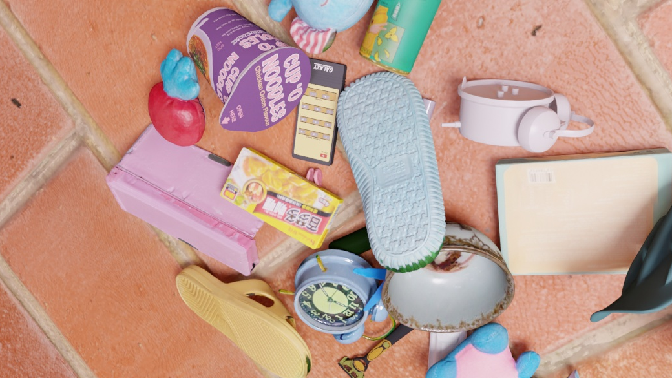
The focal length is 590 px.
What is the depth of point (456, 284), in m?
0.692
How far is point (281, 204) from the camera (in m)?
0.781
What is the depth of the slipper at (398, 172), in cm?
70.5
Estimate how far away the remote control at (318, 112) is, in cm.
78.2
